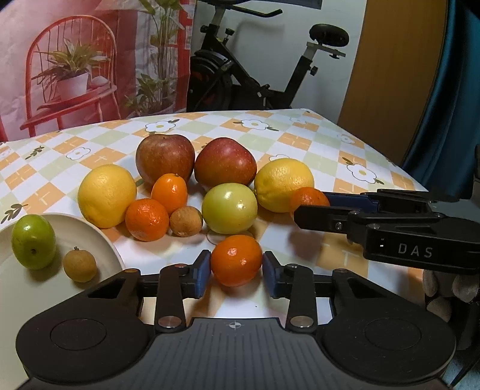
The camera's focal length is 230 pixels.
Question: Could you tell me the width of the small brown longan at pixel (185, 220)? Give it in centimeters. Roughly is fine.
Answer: 3

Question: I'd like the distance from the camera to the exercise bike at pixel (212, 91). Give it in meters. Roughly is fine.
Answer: 1.24

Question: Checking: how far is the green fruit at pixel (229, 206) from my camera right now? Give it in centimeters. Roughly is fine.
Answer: 18

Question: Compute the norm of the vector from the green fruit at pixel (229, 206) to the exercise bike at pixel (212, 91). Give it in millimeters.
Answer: 1261

